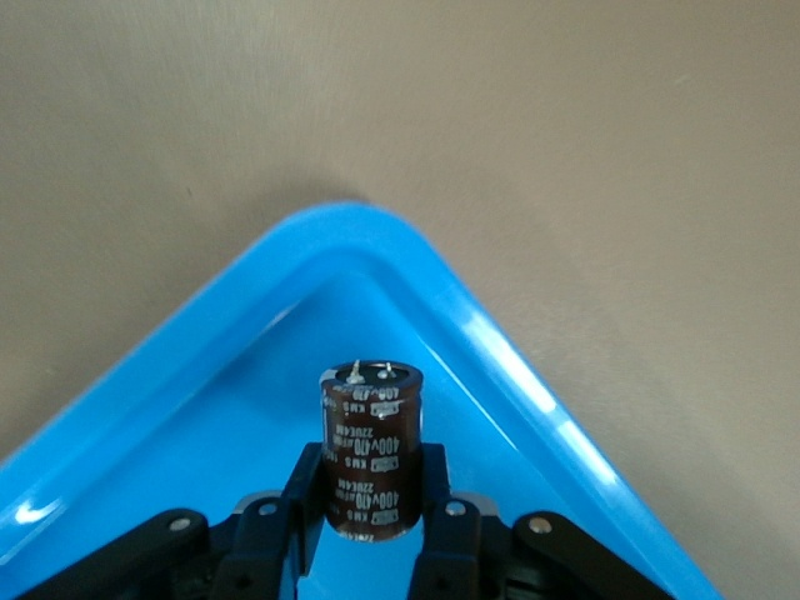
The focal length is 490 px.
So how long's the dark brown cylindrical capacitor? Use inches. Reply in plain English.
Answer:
It's about 2.1 inches long.
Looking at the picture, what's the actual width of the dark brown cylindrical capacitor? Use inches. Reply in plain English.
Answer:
My estimate is 1.1 inches.
